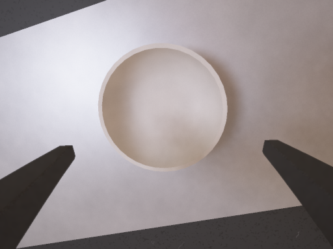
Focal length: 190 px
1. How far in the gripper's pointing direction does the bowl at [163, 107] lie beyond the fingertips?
Approx. 7.2 cm.
